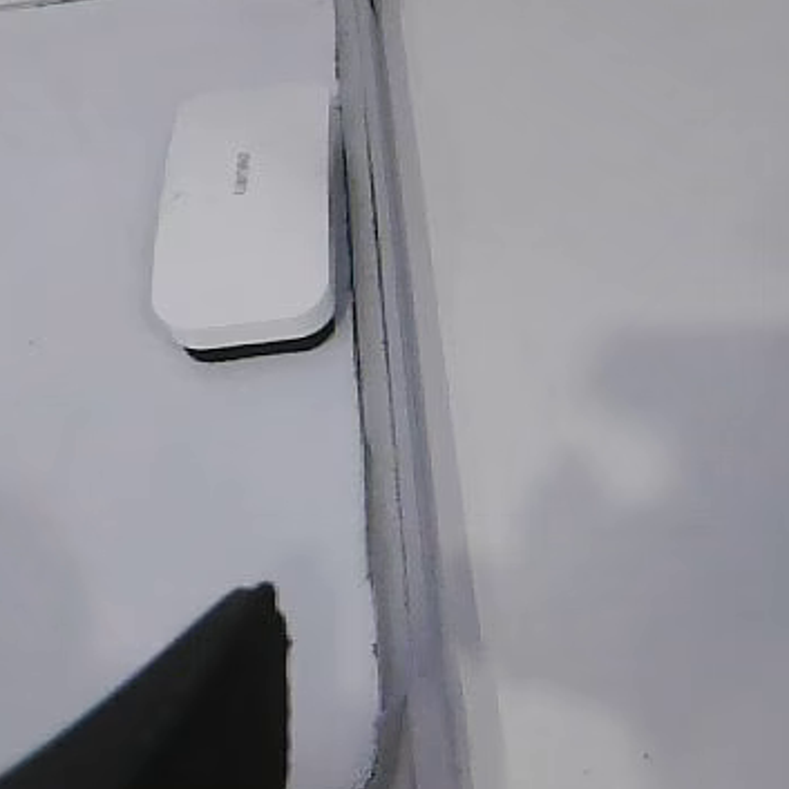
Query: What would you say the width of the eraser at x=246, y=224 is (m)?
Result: Approximately 0.060m
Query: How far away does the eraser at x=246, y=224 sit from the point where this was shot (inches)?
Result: Approximately 15.5in
